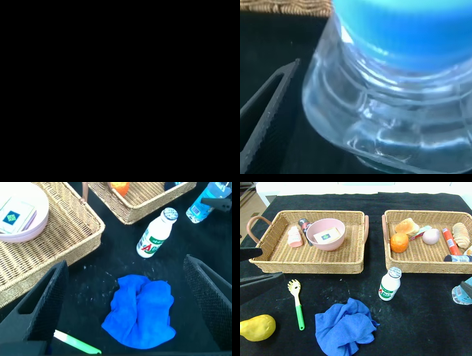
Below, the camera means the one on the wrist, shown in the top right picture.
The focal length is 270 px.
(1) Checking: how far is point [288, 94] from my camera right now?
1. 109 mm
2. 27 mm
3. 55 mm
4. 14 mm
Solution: 1. 109 mm
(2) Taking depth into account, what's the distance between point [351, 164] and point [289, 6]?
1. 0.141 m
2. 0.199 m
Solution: 1. 0.141 m
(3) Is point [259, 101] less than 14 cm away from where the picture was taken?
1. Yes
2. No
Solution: 1. Yes
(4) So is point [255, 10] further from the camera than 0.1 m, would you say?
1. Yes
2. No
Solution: 1. Yes
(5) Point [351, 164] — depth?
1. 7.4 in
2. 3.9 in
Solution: 1. 7.4 in
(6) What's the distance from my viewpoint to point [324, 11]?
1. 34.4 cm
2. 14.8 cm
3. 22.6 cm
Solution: 3. 22.6 cm
